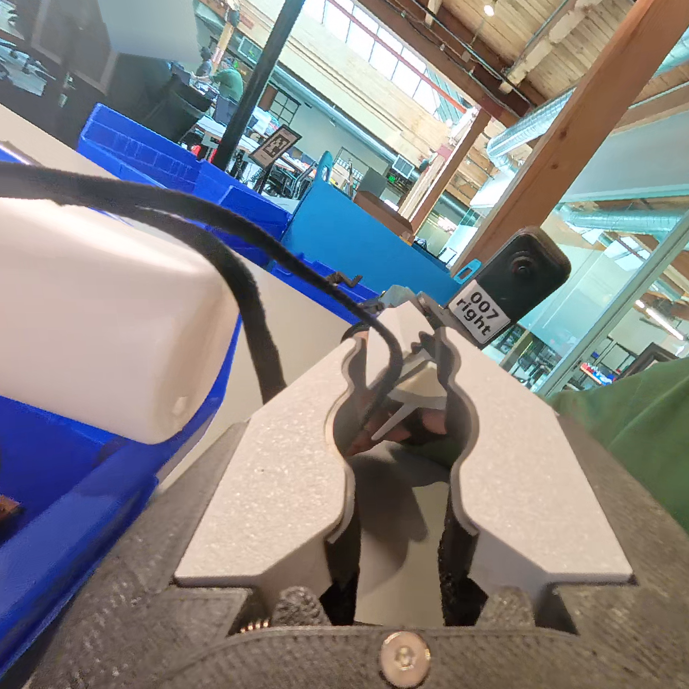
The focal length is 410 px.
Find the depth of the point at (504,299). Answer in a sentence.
Its depth is about 0.273m.
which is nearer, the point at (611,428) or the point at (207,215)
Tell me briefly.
Going with the point at (207,215).
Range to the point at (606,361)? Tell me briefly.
Close to 3.899m.
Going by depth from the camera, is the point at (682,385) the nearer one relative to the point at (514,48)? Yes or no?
Yes.
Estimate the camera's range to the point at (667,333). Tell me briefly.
3.714m or so.
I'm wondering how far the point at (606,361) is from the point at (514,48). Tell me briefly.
Roughly 3.849m.
